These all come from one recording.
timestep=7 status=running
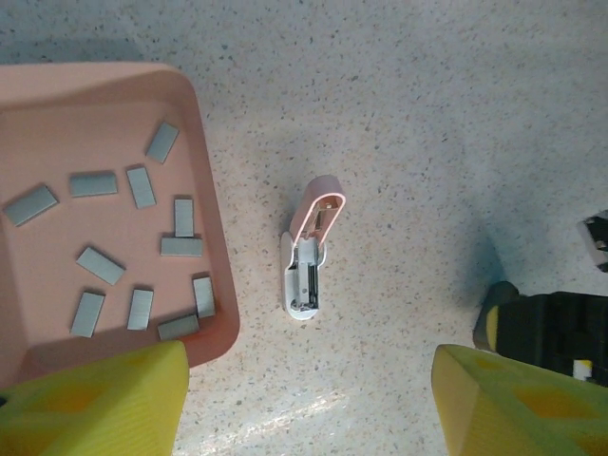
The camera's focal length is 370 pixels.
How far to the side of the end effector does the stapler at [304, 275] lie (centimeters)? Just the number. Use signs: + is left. +0.4
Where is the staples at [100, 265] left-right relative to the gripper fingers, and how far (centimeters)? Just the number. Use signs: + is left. +13.3
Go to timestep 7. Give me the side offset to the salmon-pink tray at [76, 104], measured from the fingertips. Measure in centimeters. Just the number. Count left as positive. +15.0
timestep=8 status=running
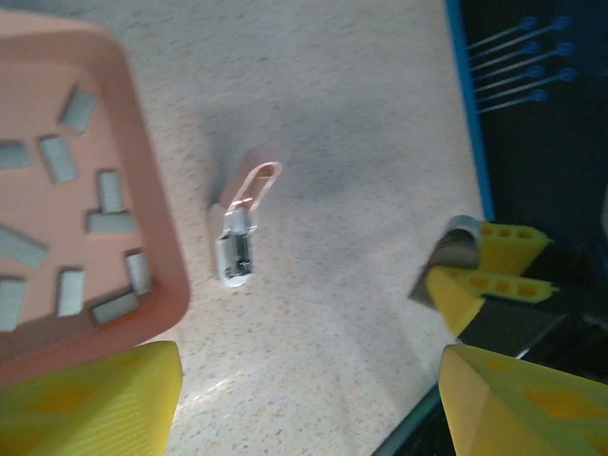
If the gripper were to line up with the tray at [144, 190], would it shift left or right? left
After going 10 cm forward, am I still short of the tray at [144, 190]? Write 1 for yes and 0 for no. 1
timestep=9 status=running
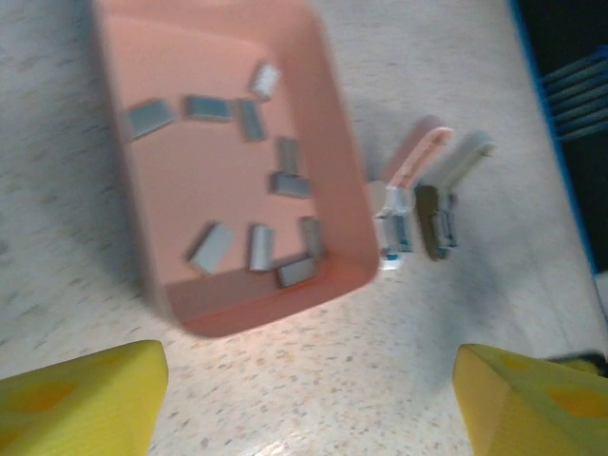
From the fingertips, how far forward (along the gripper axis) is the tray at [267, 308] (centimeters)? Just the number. 8.2
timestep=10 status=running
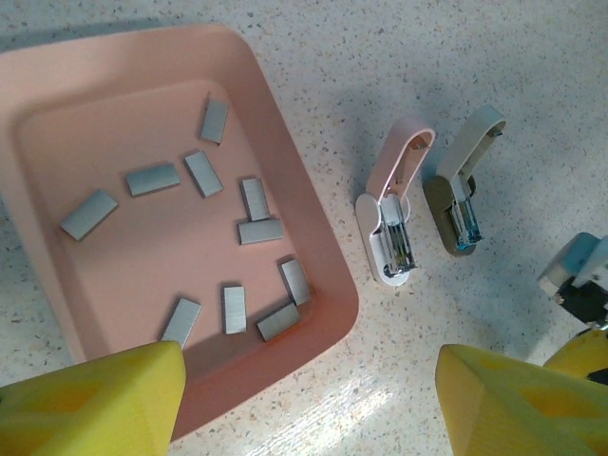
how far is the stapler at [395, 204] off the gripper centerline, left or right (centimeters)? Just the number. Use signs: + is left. -5.6
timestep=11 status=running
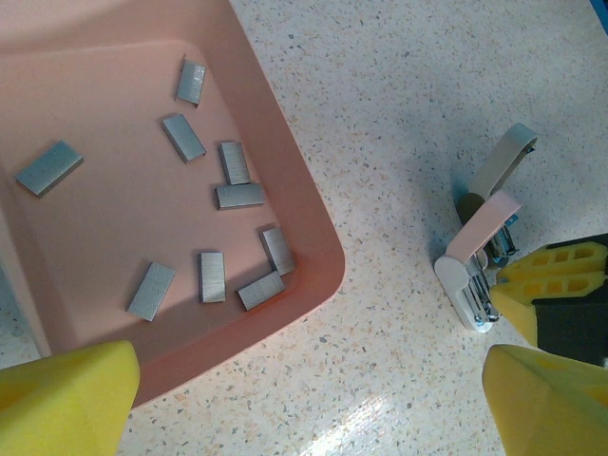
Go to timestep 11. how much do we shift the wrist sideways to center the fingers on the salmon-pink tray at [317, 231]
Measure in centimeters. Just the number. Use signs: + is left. -0.4
